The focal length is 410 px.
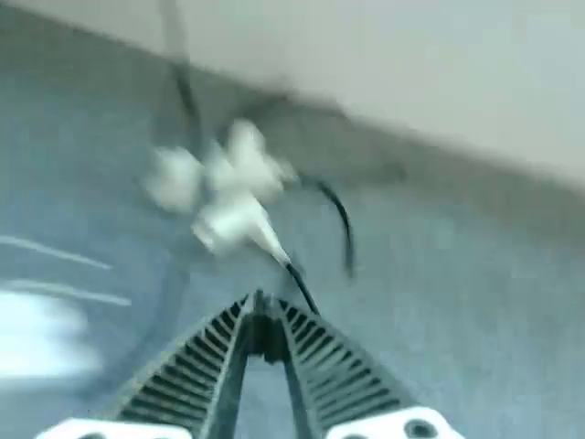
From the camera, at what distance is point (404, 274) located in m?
0.291

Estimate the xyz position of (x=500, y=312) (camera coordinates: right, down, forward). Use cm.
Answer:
(13.5, 6.3, 28.4)

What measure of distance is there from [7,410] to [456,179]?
13.40 inches

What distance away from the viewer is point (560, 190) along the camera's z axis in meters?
0.345

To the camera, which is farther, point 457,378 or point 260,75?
point 260,75

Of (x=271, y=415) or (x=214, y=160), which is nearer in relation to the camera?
(x=271, y=415)

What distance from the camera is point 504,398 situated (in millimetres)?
256

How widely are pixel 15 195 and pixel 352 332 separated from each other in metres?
0.252

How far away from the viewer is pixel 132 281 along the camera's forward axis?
0.881 ft

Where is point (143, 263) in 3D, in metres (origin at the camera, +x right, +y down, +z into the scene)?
(-0.106, 0.029, 0.275)

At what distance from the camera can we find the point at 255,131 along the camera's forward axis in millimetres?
343

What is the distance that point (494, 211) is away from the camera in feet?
1.073

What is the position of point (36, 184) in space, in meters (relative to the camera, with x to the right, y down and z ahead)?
(-0.192, -0.026, 0.297)

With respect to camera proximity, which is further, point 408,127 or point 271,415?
point 408,127

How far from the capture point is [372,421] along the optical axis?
0.254 feet

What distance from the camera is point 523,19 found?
33.1 cm

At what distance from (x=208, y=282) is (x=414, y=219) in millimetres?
159

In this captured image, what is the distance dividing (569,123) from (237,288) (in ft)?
1.114

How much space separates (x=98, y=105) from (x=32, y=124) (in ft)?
0.166

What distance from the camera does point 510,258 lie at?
0.307 m

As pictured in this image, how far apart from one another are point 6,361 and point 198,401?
0.223 meters
